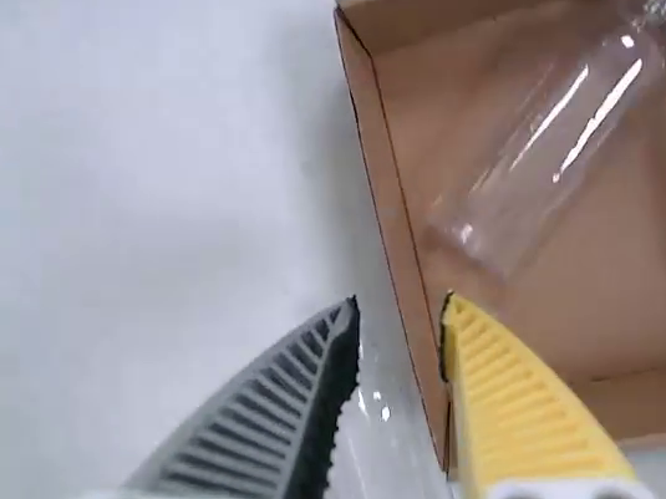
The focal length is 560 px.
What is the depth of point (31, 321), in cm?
24.1
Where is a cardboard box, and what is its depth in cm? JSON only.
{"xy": [635, 301], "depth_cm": 21.5}
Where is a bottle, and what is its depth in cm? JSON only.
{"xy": [496, 215], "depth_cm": 21.9}
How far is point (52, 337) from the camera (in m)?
0.24
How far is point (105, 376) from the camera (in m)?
0.24
